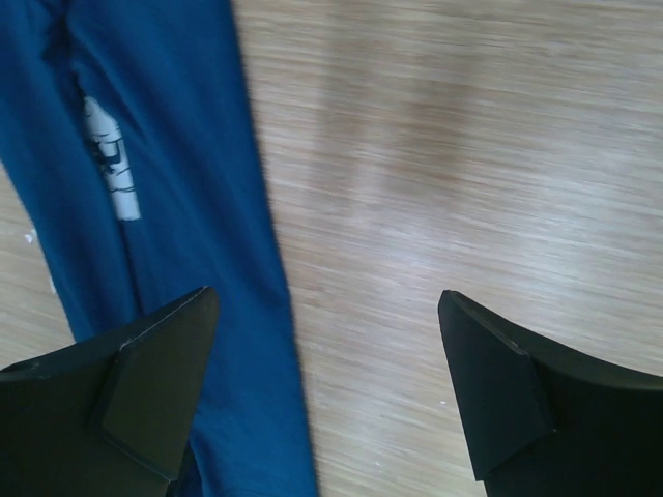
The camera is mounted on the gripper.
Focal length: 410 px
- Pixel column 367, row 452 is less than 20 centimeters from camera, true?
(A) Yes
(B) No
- B
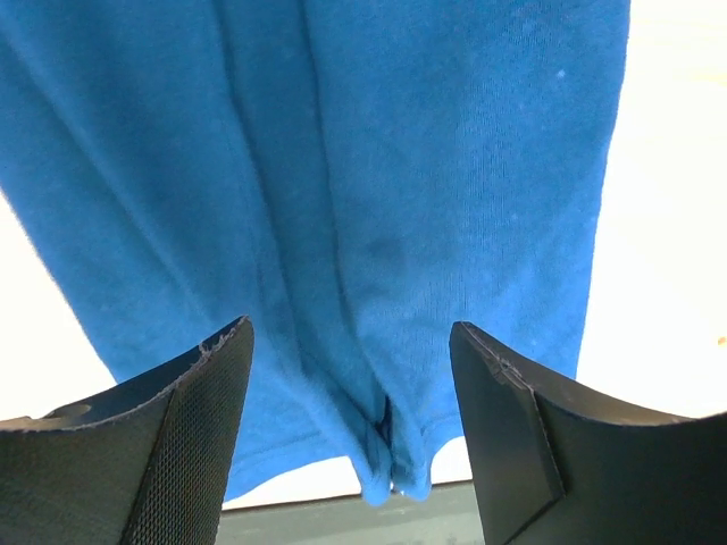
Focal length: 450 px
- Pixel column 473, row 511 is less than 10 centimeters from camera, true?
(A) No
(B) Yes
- A
